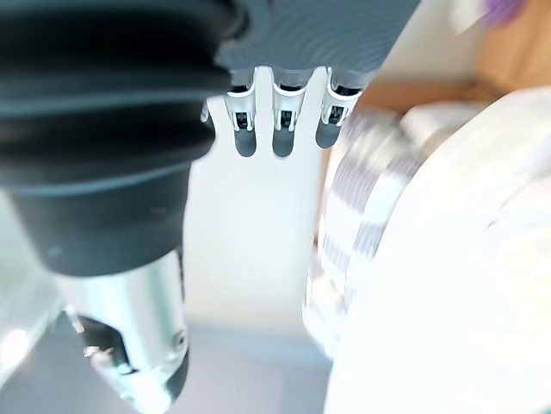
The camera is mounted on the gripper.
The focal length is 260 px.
Estimate how far from the lens the surface at (101, 181) is.
5.2 cm
Estimate how far from the lens the surface at (140, 223) is.
6.2 cm
Estimate how far from the lens the surface at (312, 64) is.
7.4 cm
Estimate how far from the lens the surface at (86, 334) is.
7.2 cm
